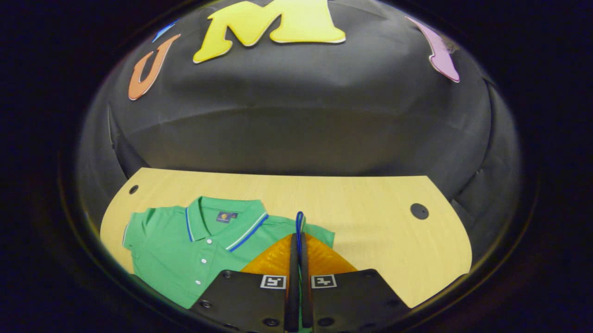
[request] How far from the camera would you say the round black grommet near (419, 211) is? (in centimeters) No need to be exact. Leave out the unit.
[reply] 24
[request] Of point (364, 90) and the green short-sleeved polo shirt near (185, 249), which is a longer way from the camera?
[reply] point (364, 90)
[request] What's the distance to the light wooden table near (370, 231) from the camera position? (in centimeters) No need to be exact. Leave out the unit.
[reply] 22
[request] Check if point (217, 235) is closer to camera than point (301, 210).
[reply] yes
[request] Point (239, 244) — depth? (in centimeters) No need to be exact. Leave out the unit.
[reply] 19
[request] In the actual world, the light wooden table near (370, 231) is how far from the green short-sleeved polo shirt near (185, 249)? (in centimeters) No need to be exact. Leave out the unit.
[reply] 32
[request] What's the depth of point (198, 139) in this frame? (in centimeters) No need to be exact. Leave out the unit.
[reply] 31
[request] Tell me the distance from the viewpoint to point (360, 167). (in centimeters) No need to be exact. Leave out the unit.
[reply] 35
